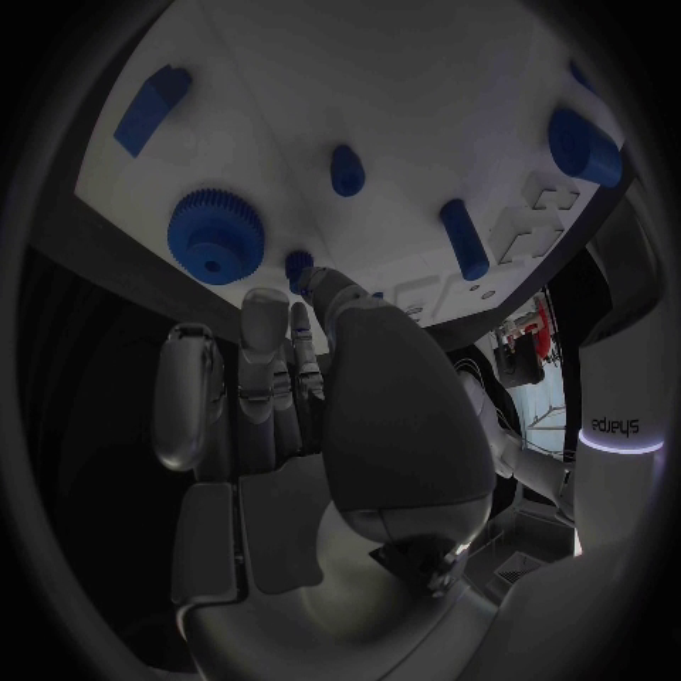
How far would I have to move to get from the spot at (417,308) to the toothed blue gear @ (214,236) in a straight line? Roughly is fine.
around 23 centimeters
What is the distance between the camera and the toothed blue gear @ (214,236)? Roughly is fine.
around 8 centimeters
whether the spot at (339,267) is farther from the viewer than the spot at (359,146)
yes
Between the spot at (251,224) and the spot at (450,166), which is further from where the shot was taken?
the spot at (251,224)
How much extra distance from the camera does the spot at (417,308) have compared with the spot at (371,158)? Roughly is fine.
around 17 centimeters
How far is the spot at (359,146) to the spot at (339,267)? Roughly is fine.
around 8 centimeters
How far back from the lens is the spot at (315,214)? Roughly is fine.
around 9 centimeters
distance the spot at (450,166) and the spot at (371,158)
Roughly is fine.
around 4 centimeters
